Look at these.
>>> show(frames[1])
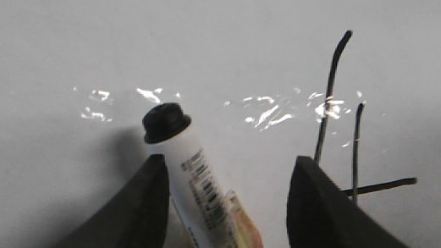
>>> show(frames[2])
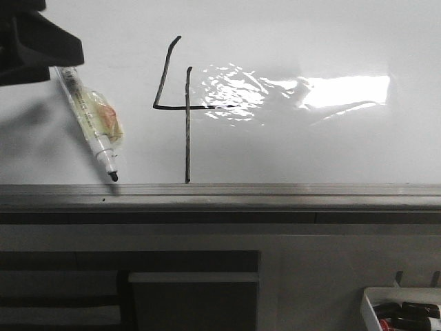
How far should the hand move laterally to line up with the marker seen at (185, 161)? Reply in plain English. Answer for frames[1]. For the marker seen at (185, 161): 1.4 centimetres to the left.
